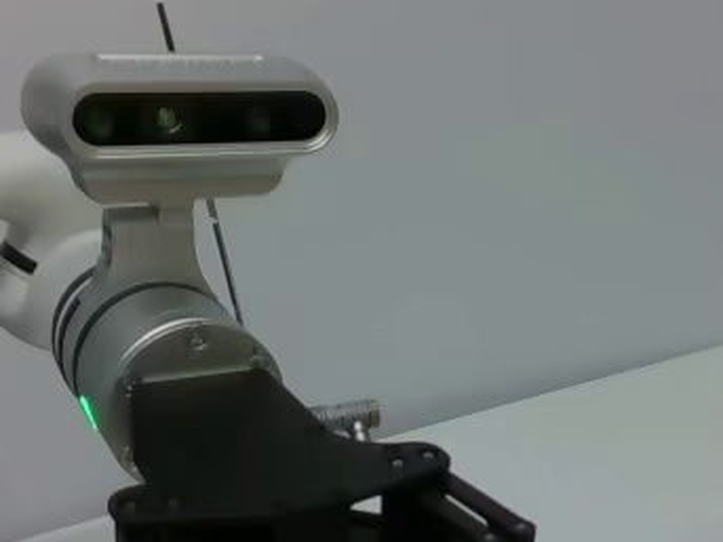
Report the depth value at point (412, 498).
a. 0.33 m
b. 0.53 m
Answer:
a. 0.33 m
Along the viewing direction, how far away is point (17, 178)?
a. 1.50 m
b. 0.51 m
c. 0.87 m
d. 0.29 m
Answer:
b. 0.51 m
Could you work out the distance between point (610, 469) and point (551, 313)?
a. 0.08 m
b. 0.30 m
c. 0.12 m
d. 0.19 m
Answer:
d. 0.19 m
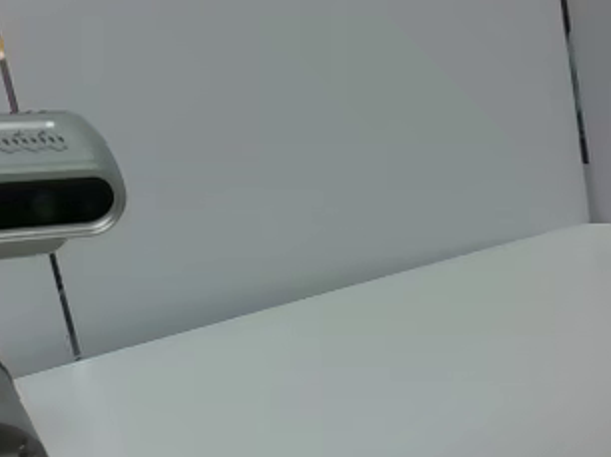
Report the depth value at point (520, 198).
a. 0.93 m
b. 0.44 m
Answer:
a. 0.93 m
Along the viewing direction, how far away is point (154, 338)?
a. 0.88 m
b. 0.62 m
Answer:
a. 0.88 m
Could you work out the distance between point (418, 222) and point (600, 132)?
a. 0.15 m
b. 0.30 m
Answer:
a. 0.15 m
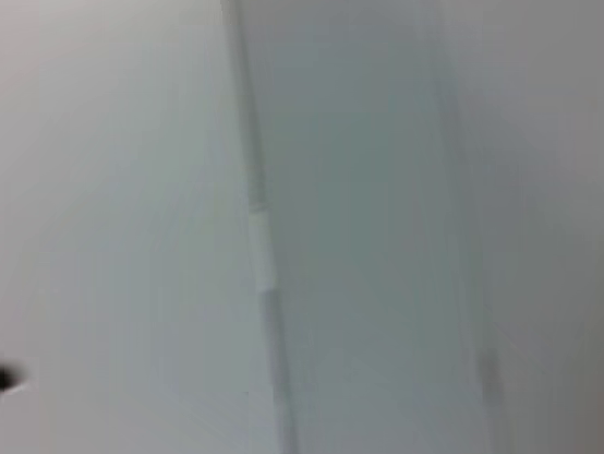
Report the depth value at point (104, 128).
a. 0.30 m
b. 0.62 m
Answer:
b. 0.62 m
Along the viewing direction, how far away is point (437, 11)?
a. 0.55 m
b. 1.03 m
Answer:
a. 0.55 m
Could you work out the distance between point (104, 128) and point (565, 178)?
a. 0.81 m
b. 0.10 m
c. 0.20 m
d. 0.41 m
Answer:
d. 0.41 m
